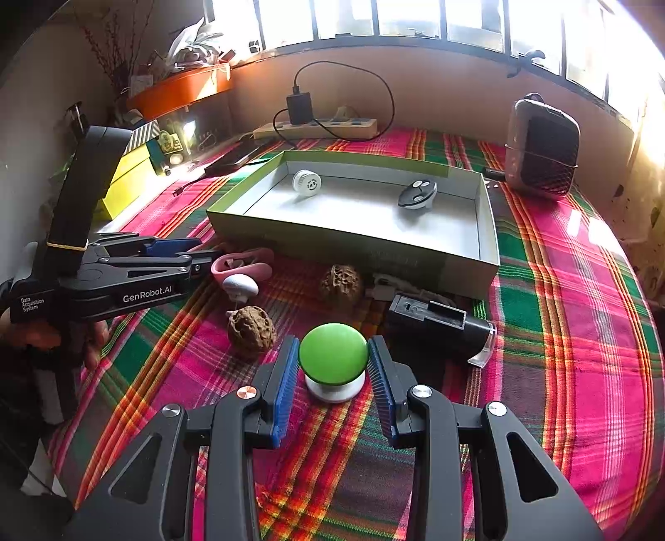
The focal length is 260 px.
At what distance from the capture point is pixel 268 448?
2.54 inches

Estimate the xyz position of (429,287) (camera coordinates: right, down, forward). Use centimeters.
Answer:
(7.0, 0.6, 17.0)

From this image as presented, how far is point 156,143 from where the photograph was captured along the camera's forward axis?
0.467 metres

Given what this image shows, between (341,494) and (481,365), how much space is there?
102 mm

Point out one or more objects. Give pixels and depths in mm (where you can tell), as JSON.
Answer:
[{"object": "black key fob", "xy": [418, 194], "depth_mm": 224}, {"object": "power strip", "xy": [316, 127], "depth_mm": 423}, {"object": "white round cap", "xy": [306, 182], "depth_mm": 255}, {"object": "dark heater", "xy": [540, 150]}, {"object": "open green-rimmed box", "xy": [353, 246], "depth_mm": 172}, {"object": "green-topped white knob", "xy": [333, 354], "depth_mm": 114}]

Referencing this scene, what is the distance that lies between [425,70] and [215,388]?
1.953 ft

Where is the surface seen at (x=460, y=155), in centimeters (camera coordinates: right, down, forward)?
(21.7, -20.8, 35.2)

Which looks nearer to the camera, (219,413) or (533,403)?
(219,413)

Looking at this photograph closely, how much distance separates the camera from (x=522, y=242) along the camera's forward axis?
19.8 centimetres

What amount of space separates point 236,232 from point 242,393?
167mm

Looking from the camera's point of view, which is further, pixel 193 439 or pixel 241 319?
pixel 241 319

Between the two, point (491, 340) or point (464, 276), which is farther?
point (464, 276)

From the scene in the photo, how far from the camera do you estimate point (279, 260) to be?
20.6cm

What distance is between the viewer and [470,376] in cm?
12.6

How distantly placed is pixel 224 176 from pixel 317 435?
376 mm

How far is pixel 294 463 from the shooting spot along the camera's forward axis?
10.5cm

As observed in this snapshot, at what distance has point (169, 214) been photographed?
0.981ft

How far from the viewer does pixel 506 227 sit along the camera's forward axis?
212 mm
